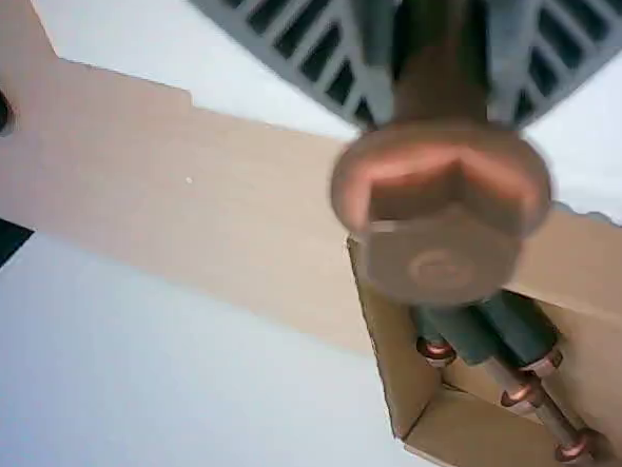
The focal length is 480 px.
Input: How far off is the point at column 429, row 210 from the point at column 278, row 57? Give it in centimetres. Leave out the unit.
Output: 3.5
Input: How far does the point at column 445, row 216 sit from the point at column 455, row 160? Give it in centimetres. Leave out the unit.
Output: 0.9
Input: Between the point at column 241, row 21 and the point at column 484, row 162, what's the distance? Give it in centimetres. Leave out the unit.
Output: 4.4
Input: depth from camera for the point at column 455, row 160
Give it in centimetres. Leave out the unit.
Output: 7.5
Input: Tell me the distance between the camera and the point at column 484, row 162. Give it in centimetres. Leave out the unit.
Output: 7.5
Input: Find the depth of the point at column 552, row 44. Give it in centimetres. Leave out the unit.
Output: 7.4
Input: Tell me the distance from the viewpoint to the point at column 241, row 21. Give it in centimetres. Leave out the unit.
Output: 7.5
Input: Along the viewing direction, how far away is the point at column 445, row 216? Give it in centimetres. Leave out the unit.
Output: 7.3
